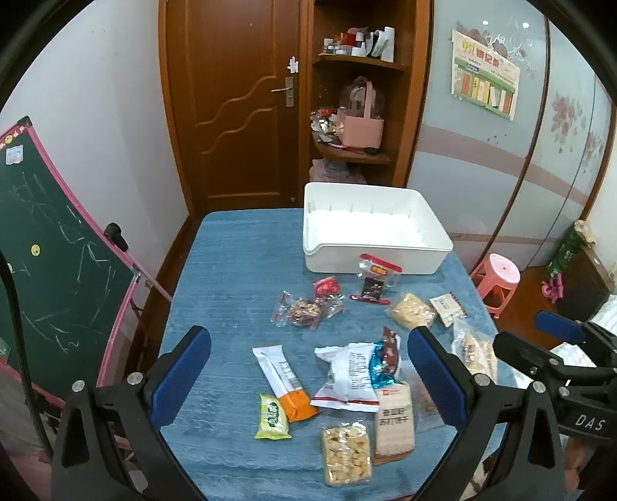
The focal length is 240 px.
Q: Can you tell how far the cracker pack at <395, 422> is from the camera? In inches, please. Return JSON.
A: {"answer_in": 10.5}
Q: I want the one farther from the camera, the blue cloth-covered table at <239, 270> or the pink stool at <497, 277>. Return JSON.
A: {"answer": "pink stool"}
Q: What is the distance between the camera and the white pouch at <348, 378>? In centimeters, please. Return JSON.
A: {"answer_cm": 28.5}
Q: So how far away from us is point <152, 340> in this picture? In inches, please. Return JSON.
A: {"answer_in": 39.8}
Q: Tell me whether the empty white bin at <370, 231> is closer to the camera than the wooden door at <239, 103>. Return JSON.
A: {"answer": true}
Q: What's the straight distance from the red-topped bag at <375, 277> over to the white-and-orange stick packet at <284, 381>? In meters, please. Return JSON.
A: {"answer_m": 0.247}
